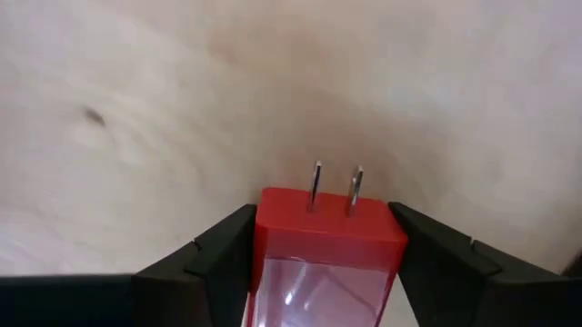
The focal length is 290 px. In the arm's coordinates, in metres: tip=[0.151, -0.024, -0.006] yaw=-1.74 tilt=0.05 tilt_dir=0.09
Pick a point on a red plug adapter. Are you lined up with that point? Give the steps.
Red plug adapter: at (329, 254)
Where the gripper would land: (320, 215)
Error right in the image ≈ 0.001 m
Error up in the image ≈ 0.001 m
Image right, in the arm's axes = (cos(yaw), sin(yaw)) = (cos(-1.74), sin(-1.74)) = (-0.168, -0.986)
Image up, in the arm's axes = (-sin(yaw), cos(yaw)) = (0.986, -0.168)
Move = error right * image right + error up * image up = 0.001 * (-0.168, -0.986) + 0.001 * (0.986, -0.168) = (0.001, -0.001) m
Goal = tip + move = (0.151, -0.024) + (0.001, -0.001) = (0.152, -0.025) m
Distance to move = sqrt(0.001^2 + (-0.001)^2) = 0.001 m
Lined up (within 0.02 m)? 0.001 < 0.02, so yes
